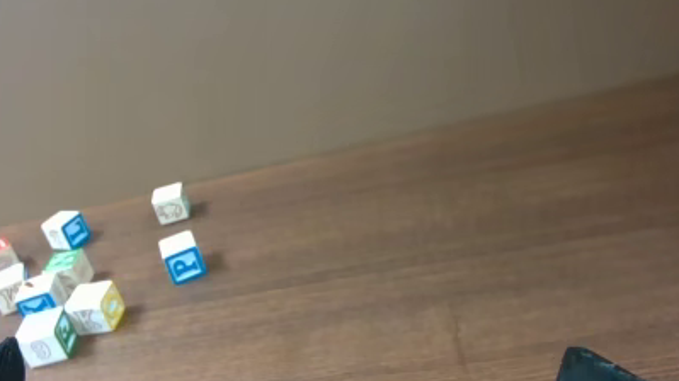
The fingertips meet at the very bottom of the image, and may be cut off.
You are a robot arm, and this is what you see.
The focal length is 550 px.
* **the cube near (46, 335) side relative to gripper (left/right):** left
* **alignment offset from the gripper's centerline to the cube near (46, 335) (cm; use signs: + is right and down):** -17.7, 20.3
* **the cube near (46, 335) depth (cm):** 39.7
